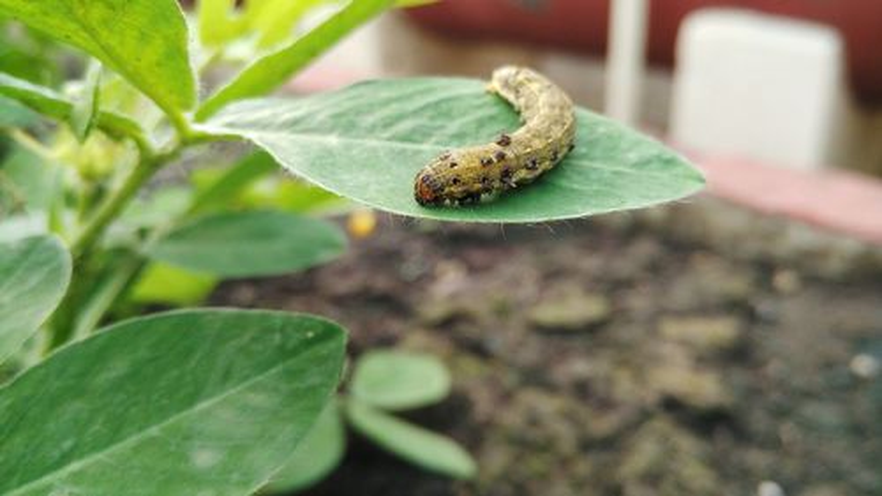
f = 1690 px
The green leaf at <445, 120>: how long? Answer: 2.4 in
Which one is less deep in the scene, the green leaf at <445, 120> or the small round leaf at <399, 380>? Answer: The green leaf
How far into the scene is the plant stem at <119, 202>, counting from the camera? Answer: 9.0 in
